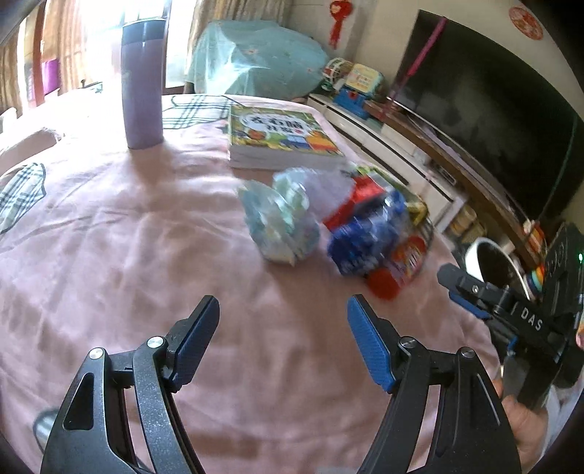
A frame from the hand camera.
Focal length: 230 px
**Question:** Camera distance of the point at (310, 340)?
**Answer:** That's 16 cm.

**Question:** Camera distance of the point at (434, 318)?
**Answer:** That's 19 cm.

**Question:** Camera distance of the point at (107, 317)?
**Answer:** That's 13 cm.

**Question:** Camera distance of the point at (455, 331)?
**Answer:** That's 18 cm.

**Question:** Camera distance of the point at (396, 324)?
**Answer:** That's 18 cm.

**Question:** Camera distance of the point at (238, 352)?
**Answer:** That's 14 cm.

